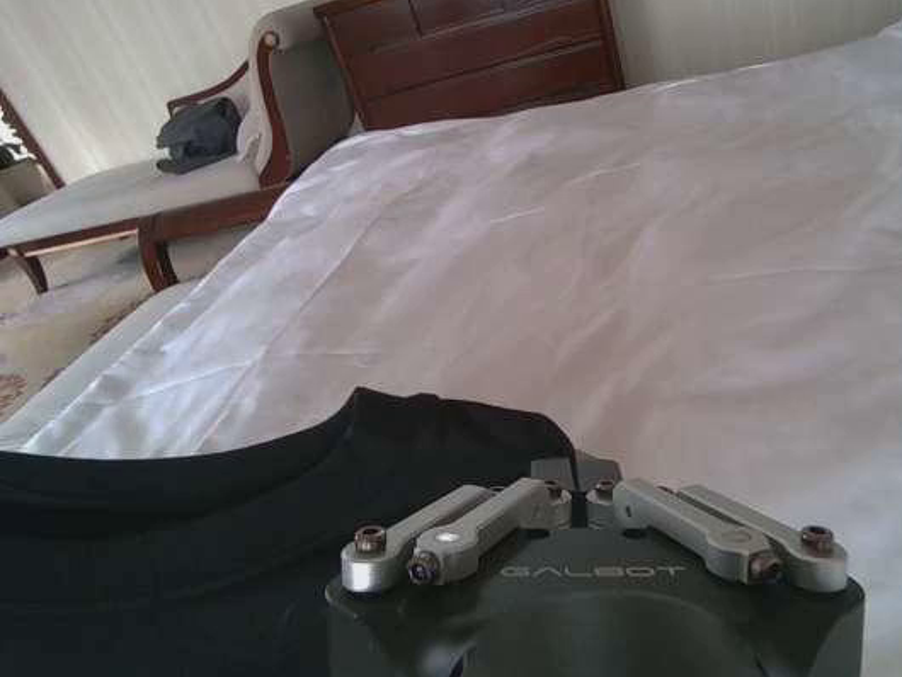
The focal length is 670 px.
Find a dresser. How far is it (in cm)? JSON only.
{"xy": [501, 31], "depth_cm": 264.9}
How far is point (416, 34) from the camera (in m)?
2.694
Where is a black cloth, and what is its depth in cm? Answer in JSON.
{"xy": [198, 135], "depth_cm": 300.2}
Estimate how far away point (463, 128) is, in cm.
133.2
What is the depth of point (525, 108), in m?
2.783
